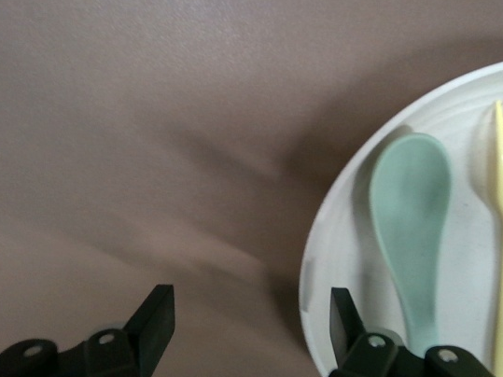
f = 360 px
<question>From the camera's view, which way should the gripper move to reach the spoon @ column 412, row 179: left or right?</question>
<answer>right</answer>
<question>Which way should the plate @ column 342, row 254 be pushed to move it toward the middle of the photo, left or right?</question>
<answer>left</answer>
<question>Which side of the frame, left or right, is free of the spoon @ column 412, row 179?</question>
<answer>left</answer>
